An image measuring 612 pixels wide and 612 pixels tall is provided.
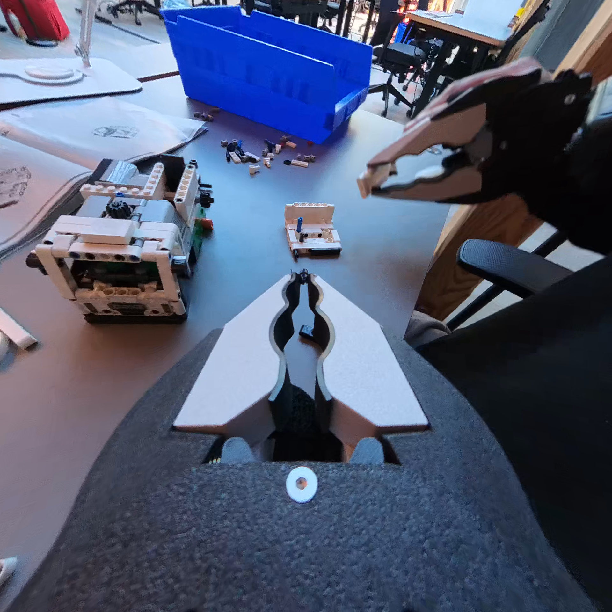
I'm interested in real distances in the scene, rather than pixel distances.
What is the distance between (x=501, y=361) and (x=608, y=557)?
13.6cm

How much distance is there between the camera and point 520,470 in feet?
0.58

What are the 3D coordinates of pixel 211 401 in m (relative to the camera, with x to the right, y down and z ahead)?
(-0.026, 0.026, 0.070)

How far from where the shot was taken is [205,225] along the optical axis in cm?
26.5

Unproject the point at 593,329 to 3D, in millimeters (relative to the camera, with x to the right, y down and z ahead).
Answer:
(234, 19, 209)

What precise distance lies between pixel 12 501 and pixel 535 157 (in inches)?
16.52

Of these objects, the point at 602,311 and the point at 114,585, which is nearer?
the point at 114,585

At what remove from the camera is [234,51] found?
0.37 metres

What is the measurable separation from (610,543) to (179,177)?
0.37m

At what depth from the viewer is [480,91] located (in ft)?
0.66

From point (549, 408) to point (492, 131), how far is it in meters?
0.22

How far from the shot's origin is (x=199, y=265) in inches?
9.50

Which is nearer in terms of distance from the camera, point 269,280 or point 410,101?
point 269,280

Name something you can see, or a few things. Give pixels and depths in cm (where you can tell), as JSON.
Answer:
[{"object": "small white sub-assembly", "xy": [311, 228], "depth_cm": 28.7}, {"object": "black L-piece", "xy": [306, 331]}, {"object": "open instruction booklet", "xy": [99, 132], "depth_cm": 32.9}, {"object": "blue bin", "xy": [265, 76], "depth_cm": 38.2}, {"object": "chair armrest", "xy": [510, 268], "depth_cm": 37.9}]

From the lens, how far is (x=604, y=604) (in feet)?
0.42

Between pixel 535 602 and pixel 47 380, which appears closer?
pixel 535 602

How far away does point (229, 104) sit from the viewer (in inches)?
17.23

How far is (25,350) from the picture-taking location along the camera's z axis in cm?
17.6
